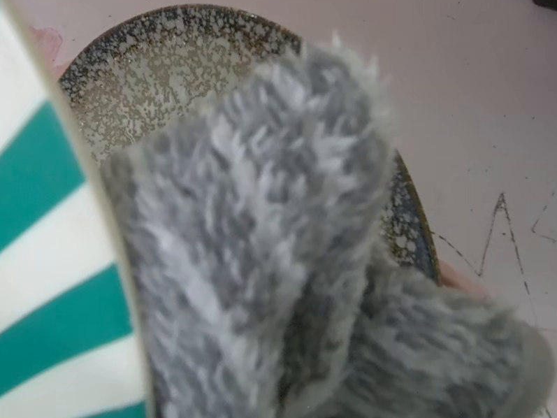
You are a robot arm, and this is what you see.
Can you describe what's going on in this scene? A fluffy grey cloth is bunched up over a speckled, dark-rimmed plate on a pale surface. Something with green and white stripes and a curved edge fills the left side, and dark zigzag lines are marked on the surface at the right.
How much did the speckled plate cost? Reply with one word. Unknown
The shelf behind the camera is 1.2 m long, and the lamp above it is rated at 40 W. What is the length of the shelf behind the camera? The shelf behind the camera is 1.2 m long.
What distance is the point at (488, 35) from the camera at? (Unit: centimeters) Just the number. 34.1
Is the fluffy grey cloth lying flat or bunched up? Bunched up
How far into the scene is the point at (404, 12), counting from the camera? (Unit: centimeters) Just the number. 35.8
